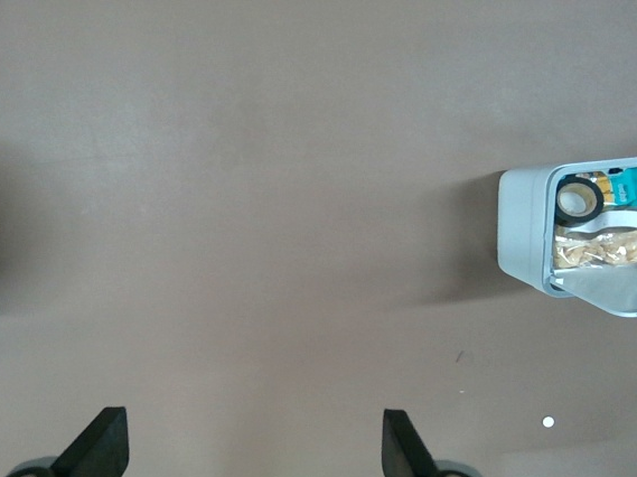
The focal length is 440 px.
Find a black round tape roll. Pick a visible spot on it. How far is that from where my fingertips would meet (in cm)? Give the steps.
Where the fingertips would meet: pixel (255, 437), depth ≈ 16.4 cm
Black round tape roll: pixel (578, 198), depth ≈ 47.5 cm
Forward = object depth - fingertip depth = 47.5 - 16.4 = 31.1 cm
Right of the fingertips ≈ 33.7 cm
Down from the fingertips ≈ -14.5 cm
Total distance = √(forward² + right² + down²) = √(31.1² + 33.7² + (-14.5)²) = 48.1 cm
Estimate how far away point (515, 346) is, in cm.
63.6
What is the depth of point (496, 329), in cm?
63.0
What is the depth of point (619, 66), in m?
0.547
